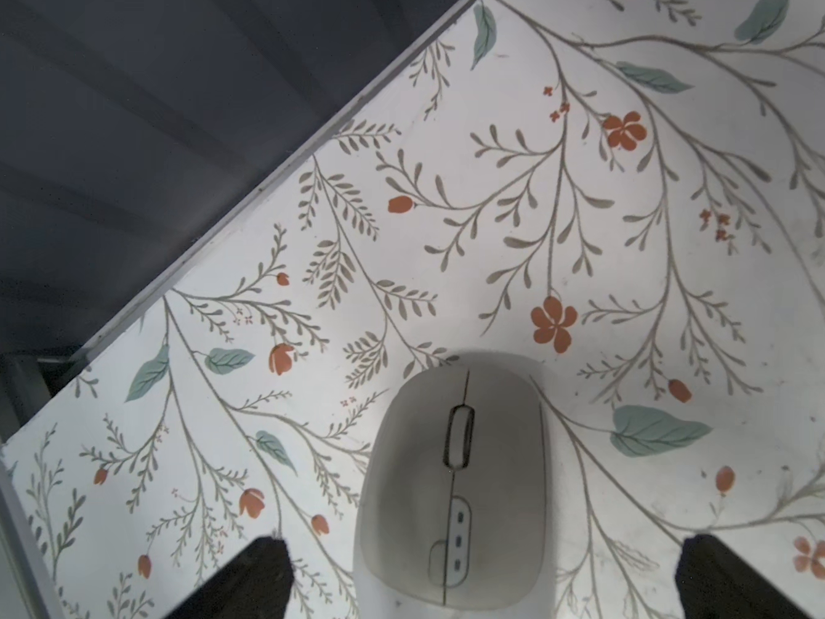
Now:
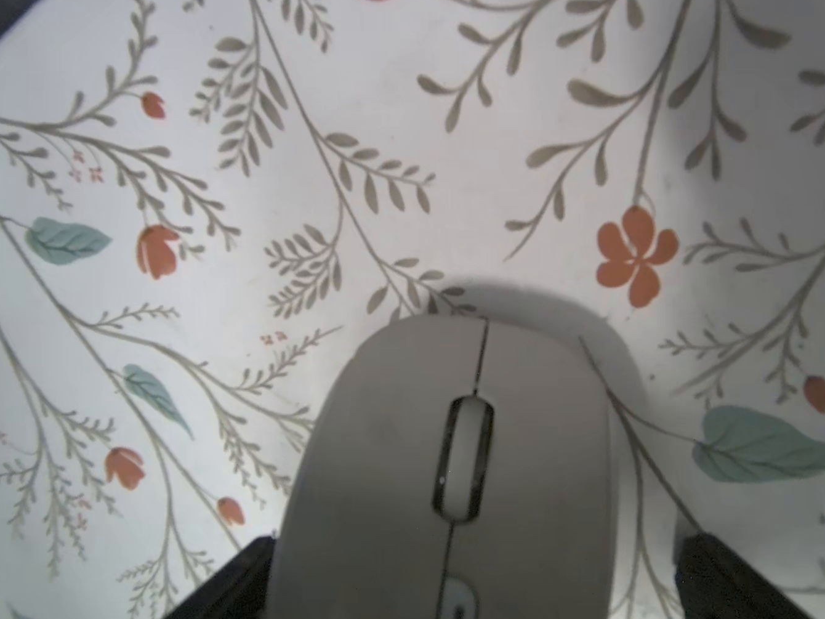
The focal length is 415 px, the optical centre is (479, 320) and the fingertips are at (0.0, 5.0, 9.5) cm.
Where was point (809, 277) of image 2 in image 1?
[655, 321]
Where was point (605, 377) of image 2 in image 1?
[548, 398]
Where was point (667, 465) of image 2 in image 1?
[597, 451]
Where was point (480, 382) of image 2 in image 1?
[466, 398]
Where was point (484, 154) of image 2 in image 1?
[463, 280]
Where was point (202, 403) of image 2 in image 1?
[304, 450]
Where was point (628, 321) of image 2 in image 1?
[556, 361]
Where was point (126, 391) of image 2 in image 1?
[257, 449]
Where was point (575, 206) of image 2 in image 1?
[516, 300]
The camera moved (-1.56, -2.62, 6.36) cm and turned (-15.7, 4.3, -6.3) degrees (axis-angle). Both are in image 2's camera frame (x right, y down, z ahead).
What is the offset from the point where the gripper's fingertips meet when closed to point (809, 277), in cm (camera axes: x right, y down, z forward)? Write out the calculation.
Same point in image 1: (655, 321)
Lens distortion: small
Corrected for the turn = (655, 321) rotated by (15.7, -4.3, 6.3) degrees = (629, 224)
Shift in x = 629 - 809 = -180 px
Pixels from centre = 629 - 479 = 150 px
Depth = (focal length * move right - pixels from centre * move ahead) / shift = (415 * (-1.56) - 150 * 6.36) / (-180) = (-647.4 - 954) / (-180) = -1601.4 / (-180) = 8.9 cm
Right of the camera = (x - centre x) * depth / focal length = (809 - 479) * 8.9 / 415 = 7.1 cm
Down from the camera = (y - centre y) * depth / focal length = (277 - 320) * 8.9 / 415 = -0.9 cm
Offset = (right, down, depth) - fingertips = (7.1, -0.9, 8.9) - (0.0, 5.0, 9.5) = (7.1, -5.9, -0.6) cm
Between the fingers? no
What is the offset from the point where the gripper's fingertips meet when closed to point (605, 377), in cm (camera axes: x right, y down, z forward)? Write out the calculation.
Same point in image 1: (548, 398)
Lens distortion: small
Corrected for the turn = (548, 398) rotated by (15.7, -4.3, 6.3) degrees = (513, 289)
Shift in x = 513 - 605 = -92 px
Pixels from centre = 513 - 479 = 34 px
Depth = (focal length * move right - pixels from centre * move ahead) / shift = (415 * (-1.56) - 34 * 6.36) / (-92) = (-647.4 - 216.24) / (-92) = -863.64 / (-92) = 9.4 cm
Right of the camera = (x - centre x) * depth / focal length = (605 - 479) * 9.4 / 415 = 2.9 cm
Down from the camera = (y - centre y) * depth / focal length = (377 - 320) * 9.4 / 415 = 1.3 cm
Offset = (right, down, depth) - fingertips = (2.9, 1.3, 9.4) - (0.0, 5.0, 9.5) = (2.9, -3.7, -0.1) cm
Between the fingers? no
